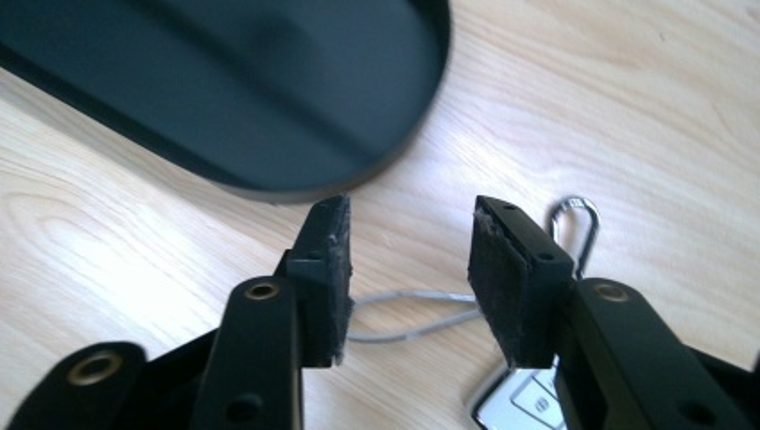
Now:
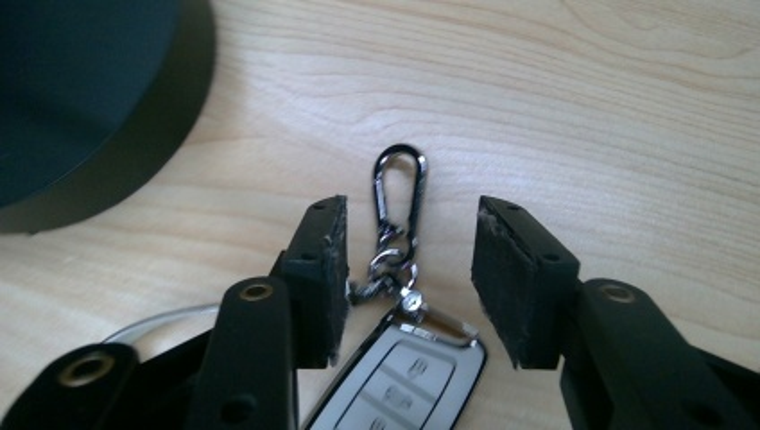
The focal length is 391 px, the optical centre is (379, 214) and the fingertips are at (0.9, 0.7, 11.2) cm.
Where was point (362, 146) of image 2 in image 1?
[542, 190]
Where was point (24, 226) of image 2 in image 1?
[271, 198]
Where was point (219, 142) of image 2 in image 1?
[432, 162]
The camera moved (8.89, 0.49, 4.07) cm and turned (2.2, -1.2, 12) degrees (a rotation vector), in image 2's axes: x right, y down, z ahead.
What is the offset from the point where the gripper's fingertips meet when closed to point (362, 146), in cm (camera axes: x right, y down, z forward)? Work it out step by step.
Match in image 1: (542, 190)
Lens distortion: small
Corrected for the turn = (542, 190) rotated by (-2.2, 1.2, -12) degrees = (544, 170)
Disparity in x = 544 - 362 = 182 px
Pixels from centre = 544 - 379 = 165 px
Depth = (focal length · move right - pixels from centre · move ahead) / disparity = (391 · 8.89 - 165 · 4.07) / 182 = (3475.99 - 671.55) / 182 = 2804.44 / 182 = 15.4 cm
Right of the camera = (x - centre x) · depth / focal length = (362 - 379) · 15.4 / 391 = -0.7 cm
Down from the camera = (y - centre y) · depth / focal length = (146 - 214) · 15.4 / 391 = -2.7 cm
Offset = (right, down, depth) - fingertips = (-0.7, -2.7, 15.4) - (0.9, 0.7, 11.2) = (-1.6, -3.4, 4.2) cm
Between the fingers? no
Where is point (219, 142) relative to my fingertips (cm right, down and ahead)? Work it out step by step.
Match in image 1: (432, 162)
Lens distortion: small
Corrected for the turn = (432, 162) rotated by (-2.2, 1.2, -12) degrees = (430, 166)
Disparity in x = 430 - 219 = 211 px
Pixels from centre = 430 - 379 = 51 px
Depth = (focal length · move right - pixels from centre · move ahead) / disparity = (391 · 8.89 - 51 · 4.07) / 211 = (3475.99 - 207.57) / 211 = 3268.42 / 211 = 15.5 cm
Right of the camera = (x - centre x) · depth / focal length = (219 - 379) · 15.5 / 391 = -6.3 cm
Down from the camera = (y - centre y) · depth / focal length = (142 - 214) · 15.5 / 391 = -2.9 cm
Offset = (right, down, depth) - fingertips = (-6.3, -2.9, 15.5) - (0.9, 0.7, 11.2) = (-7.2, -3.6, 4.3) cm
Between the fingers? no
